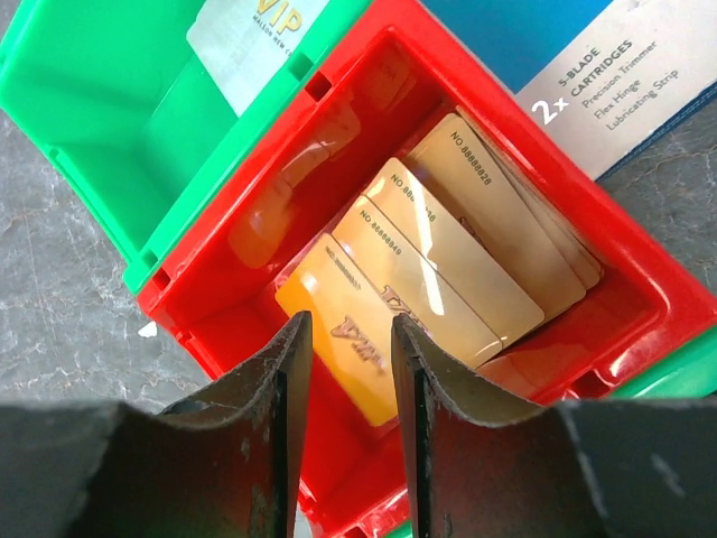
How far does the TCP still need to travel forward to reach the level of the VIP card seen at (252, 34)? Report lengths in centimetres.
around 12.9 centimetres

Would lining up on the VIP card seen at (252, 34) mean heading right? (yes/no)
no

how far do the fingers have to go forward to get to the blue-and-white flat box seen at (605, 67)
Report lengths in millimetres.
around 61 millimetres

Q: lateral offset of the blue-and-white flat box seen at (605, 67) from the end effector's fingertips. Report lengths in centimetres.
right 8.5 centimetres

